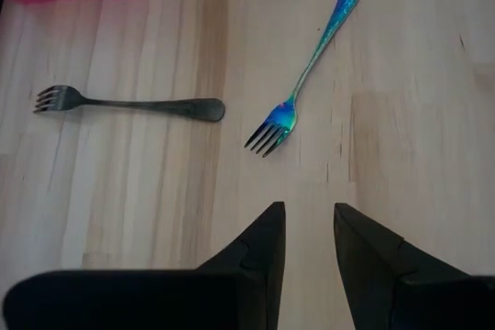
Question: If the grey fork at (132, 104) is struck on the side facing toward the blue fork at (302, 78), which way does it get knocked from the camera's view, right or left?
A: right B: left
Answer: B

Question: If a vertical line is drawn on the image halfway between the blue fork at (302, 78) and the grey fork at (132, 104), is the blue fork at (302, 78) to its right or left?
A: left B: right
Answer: B

